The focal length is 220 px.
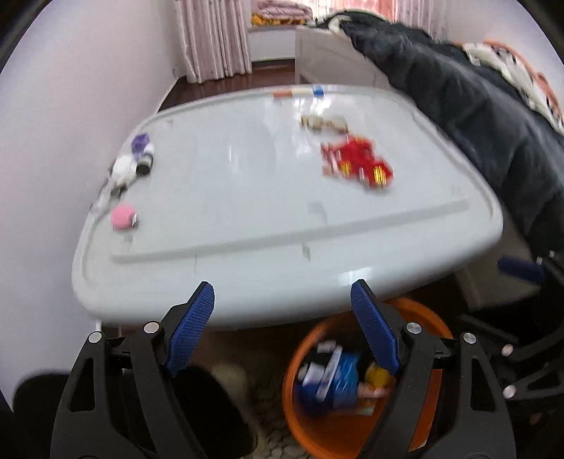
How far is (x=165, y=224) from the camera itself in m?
0.227

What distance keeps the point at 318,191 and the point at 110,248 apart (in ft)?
0.882

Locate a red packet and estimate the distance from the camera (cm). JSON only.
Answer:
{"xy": [356, 162], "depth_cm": 25.8}

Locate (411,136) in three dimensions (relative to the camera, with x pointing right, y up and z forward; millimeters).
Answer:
(237, 173, 328)

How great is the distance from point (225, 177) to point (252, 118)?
6.30 inches

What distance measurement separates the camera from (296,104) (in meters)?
0.382

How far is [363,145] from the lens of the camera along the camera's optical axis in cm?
28.1

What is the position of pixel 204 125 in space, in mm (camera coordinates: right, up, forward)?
(-146, 191, 350)

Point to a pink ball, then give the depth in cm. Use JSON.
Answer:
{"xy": [123, 217], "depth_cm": 22.1}

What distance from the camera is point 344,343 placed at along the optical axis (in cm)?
38.3

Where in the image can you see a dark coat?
(476, 117)

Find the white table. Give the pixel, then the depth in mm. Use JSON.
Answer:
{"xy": [247, 198], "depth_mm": 245}

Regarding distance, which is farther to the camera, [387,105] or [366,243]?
[387,105]

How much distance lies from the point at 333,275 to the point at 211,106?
424mm

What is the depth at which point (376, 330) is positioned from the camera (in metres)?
0.078

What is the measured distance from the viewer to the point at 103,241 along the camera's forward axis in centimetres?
21.4

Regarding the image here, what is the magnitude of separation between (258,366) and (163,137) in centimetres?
53.1

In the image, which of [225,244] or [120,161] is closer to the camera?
[225,244]

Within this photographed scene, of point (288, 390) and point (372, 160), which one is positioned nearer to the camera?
point (288, 390)

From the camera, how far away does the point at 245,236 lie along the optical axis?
8.52 inches

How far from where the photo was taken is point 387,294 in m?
0.193
